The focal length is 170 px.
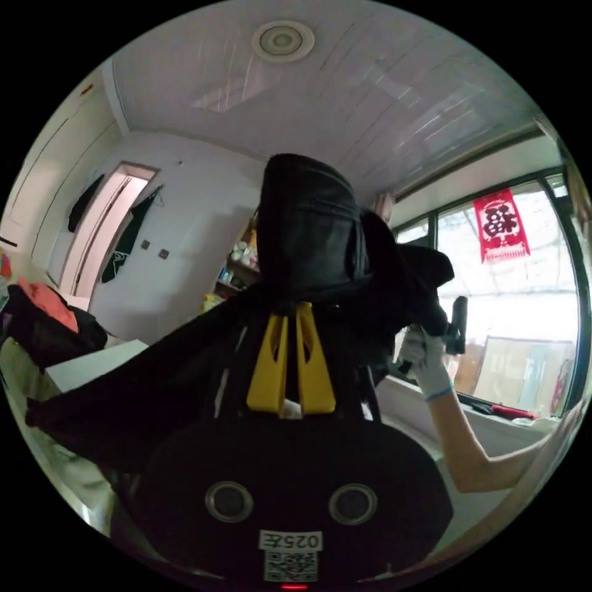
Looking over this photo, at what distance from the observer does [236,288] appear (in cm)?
172.8
